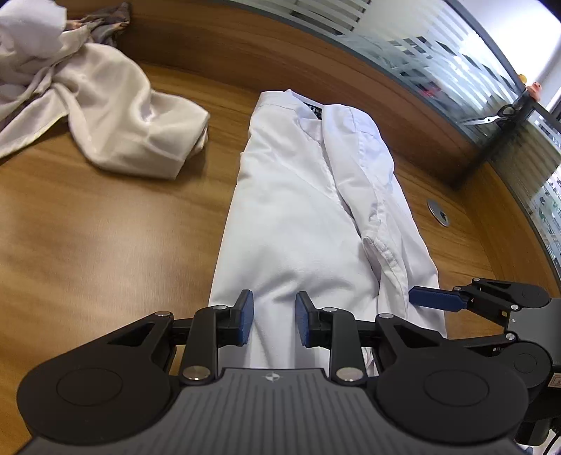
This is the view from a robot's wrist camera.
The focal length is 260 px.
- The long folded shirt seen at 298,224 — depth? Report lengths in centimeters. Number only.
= 19.2
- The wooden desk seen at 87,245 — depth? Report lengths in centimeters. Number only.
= 14.0
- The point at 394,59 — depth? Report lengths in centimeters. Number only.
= 34.1
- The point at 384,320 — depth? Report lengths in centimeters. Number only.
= 9.0
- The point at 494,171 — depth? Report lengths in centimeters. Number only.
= 45.0
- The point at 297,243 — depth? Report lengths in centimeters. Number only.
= 18.1
